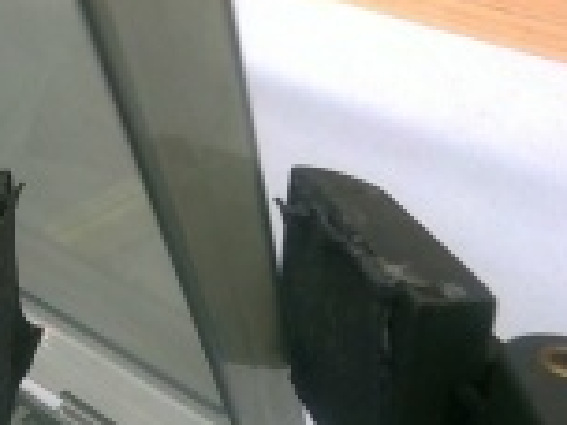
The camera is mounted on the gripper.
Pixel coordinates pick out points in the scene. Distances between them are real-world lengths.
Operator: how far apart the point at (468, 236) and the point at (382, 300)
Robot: 14.1 centimetres.
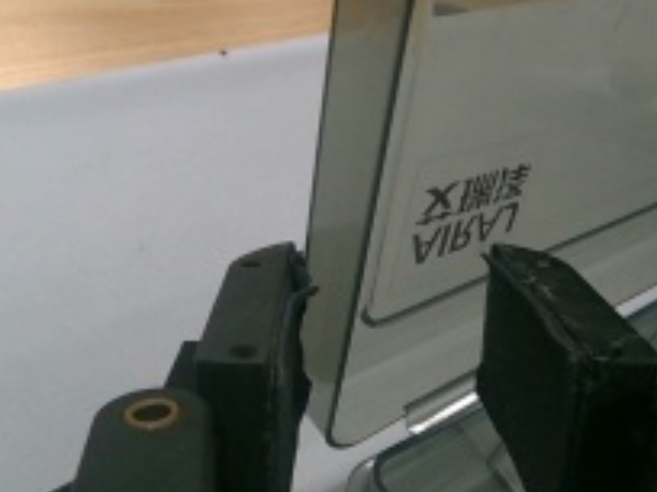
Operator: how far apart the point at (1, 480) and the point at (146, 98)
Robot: 13.7 centimetres.
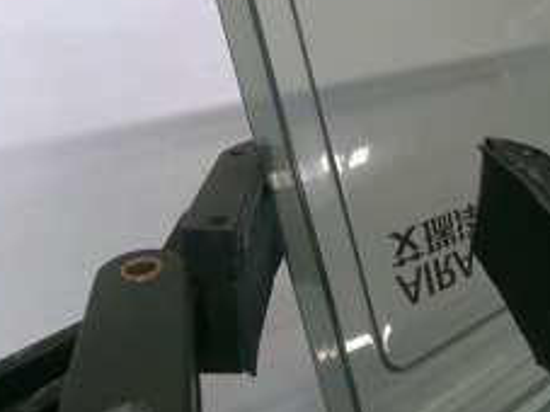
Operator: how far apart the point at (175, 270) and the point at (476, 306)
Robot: 8.0 centimetres.
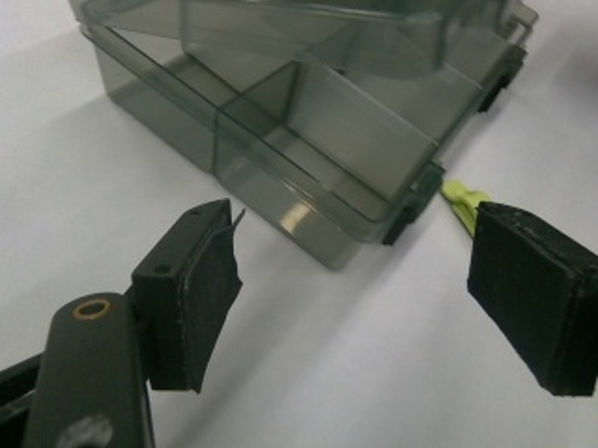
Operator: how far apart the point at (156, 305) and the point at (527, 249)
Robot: 6.5 centimetres.
